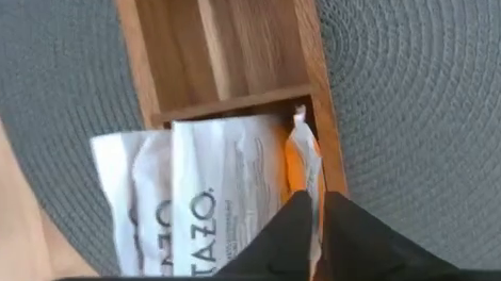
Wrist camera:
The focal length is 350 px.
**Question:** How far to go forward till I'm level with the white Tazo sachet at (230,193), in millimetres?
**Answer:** 18 millimetres

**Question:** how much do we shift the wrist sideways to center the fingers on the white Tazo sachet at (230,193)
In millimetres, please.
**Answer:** 31 millimetres to the left

